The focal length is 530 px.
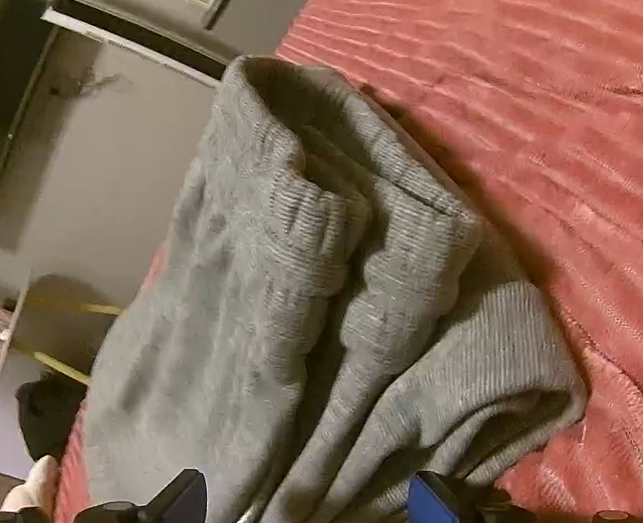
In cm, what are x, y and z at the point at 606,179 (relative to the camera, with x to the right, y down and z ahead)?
(9.3, -3.0, 15.6)

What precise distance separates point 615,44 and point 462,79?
0.085 meters

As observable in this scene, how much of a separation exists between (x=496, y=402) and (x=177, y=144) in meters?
2.086

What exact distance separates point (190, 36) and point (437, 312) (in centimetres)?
185.3

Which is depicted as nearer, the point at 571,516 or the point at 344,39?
the point at 571,516

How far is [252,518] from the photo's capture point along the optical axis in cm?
15.5

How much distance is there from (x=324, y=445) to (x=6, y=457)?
3288 mm

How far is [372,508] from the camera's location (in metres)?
0.150

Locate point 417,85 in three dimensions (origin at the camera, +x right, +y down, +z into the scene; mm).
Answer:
(52, -97, 274)

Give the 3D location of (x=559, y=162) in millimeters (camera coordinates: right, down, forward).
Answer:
(85, -38, 176)

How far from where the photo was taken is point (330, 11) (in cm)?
46.2

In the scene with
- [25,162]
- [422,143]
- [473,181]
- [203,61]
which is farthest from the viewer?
[25,162]

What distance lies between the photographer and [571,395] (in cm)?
13.0

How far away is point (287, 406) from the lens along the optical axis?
0.155 metres

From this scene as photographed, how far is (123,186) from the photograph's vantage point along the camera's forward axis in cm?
209.9

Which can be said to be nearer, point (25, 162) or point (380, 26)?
point (380, 26)

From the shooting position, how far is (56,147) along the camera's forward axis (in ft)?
6.392

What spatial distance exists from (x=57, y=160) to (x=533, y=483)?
87.45 inches

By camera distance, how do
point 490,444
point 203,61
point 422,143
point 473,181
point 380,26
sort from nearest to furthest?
point 490,444, point 473,181, point 422,143, point 380,26, point 203,61

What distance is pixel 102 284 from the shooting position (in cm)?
229.8

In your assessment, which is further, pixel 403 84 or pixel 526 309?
pixel 403 84

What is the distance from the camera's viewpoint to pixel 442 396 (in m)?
0.134

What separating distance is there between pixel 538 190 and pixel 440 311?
0.239 ft
